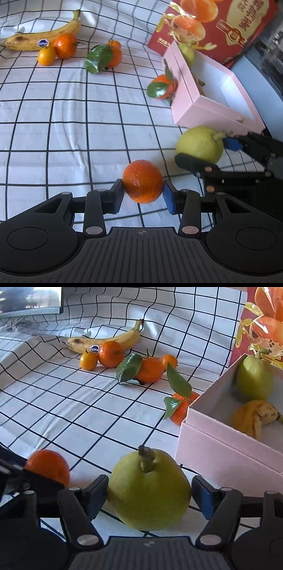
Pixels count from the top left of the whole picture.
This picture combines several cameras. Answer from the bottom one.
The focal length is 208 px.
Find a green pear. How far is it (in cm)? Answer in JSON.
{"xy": [149, 493], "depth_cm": 11.3}
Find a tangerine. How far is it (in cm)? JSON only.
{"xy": [49, 466], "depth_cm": 15.1}
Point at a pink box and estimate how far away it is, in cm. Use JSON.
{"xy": [244, 462], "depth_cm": 15.5}
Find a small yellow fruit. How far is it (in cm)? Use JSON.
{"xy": [88, 360], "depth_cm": 33.2}
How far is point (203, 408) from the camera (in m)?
0.205
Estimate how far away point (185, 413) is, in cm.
22.3
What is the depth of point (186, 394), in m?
0.218
